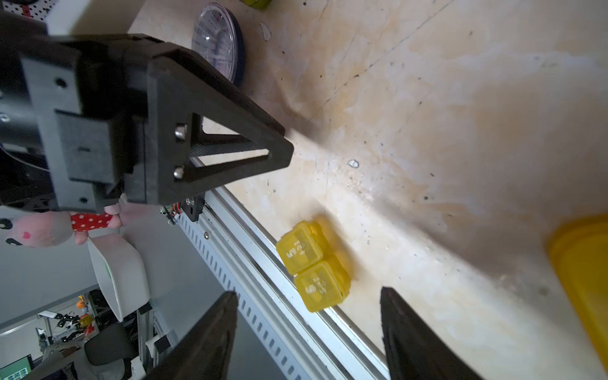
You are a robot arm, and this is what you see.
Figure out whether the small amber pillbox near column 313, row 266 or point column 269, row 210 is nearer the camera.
The small amber pillbox near column 313, row 266
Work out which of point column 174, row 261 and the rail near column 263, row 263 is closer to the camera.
The rail near column 263, row 263
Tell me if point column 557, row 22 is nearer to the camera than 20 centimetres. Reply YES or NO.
YES
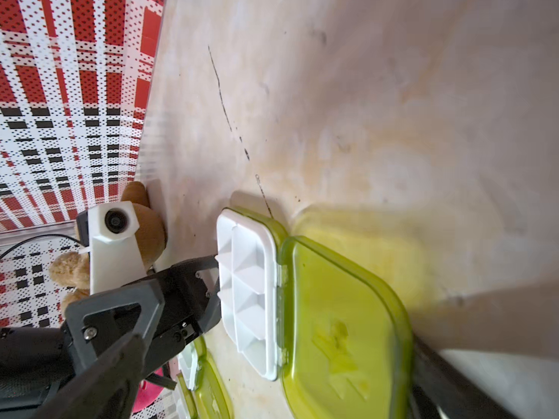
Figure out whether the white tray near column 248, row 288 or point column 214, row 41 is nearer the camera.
The white tray near column 248, row 288
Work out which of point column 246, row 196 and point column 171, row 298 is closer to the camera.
Point column 246, row 196
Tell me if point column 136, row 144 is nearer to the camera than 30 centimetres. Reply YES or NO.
NO
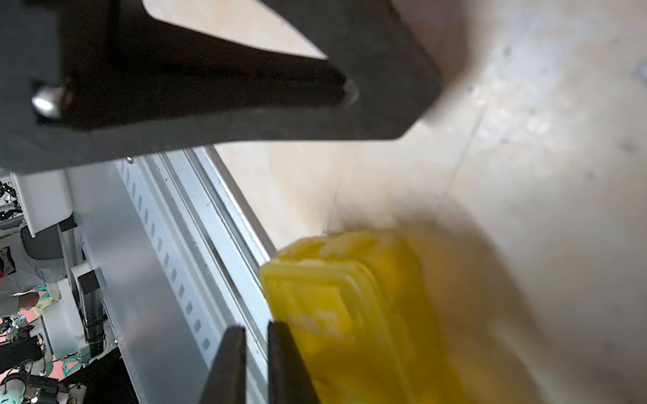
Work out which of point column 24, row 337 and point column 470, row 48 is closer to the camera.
Point column 470, row 48
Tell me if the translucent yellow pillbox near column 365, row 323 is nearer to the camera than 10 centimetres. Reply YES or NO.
YES
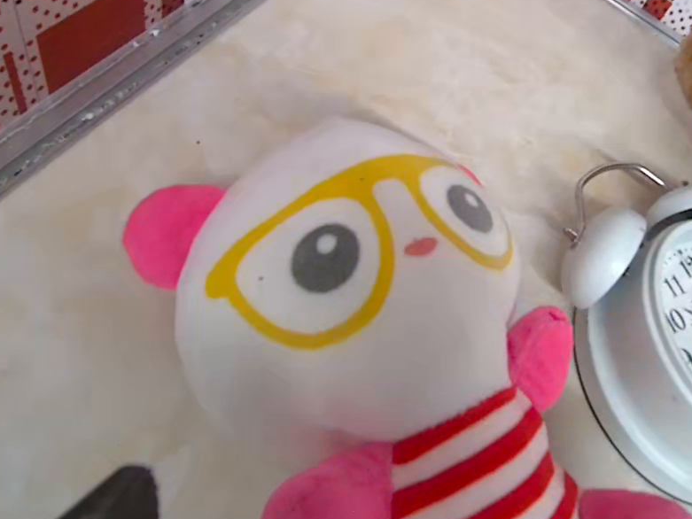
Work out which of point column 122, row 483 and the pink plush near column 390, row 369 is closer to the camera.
Point column 122, row 483
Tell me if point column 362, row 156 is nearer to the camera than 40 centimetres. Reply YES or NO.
YES
